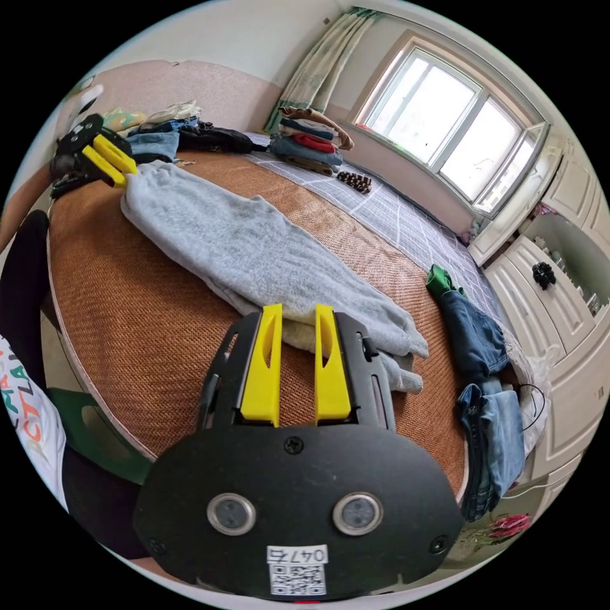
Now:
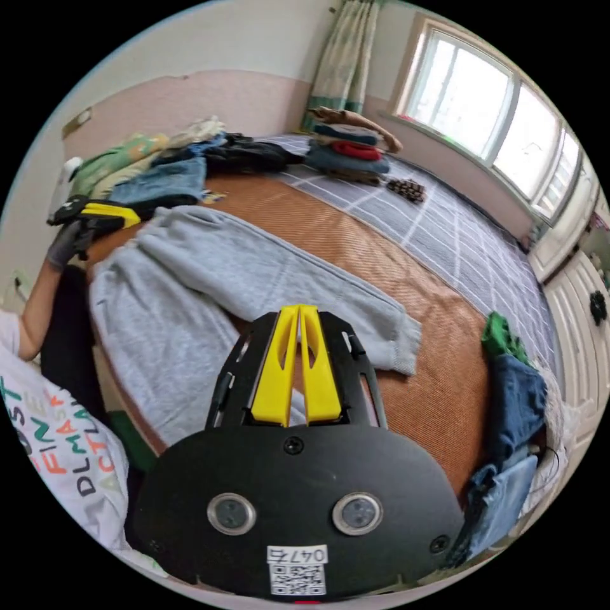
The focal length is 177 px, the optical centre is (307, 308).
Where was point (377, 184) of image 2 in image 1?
[329, 174]
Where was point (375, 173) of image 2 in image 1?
[328, 164]
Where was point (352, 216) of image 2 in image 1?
[307, 188]
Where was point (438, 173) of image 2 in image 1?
[384, 176]
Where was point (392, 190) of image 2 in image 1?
[341, 180]
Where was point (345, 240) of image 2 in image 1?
[300, 201]
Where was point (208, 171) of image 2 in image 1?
[179, 146]
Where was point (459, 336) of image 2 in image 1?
[405, 278]
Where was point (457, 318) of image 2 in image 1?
[401, 266]
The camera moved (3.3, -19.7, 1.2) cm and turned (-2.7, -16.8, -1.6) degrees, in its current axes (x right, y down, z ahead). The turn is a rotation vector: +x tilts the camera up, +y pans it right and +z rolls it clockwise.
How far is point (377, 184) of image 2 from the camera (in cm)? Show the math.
Match in image 1: (329, 174)
Lens distortion: too large to triangulate
Depth by eye ≈ 81.2 cm
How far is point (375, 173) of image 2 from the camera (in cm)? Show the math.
Match in image 1: (328, 164)
Lens distortion: too large to triangulate
Depth by eye ≈ 76.3 cm
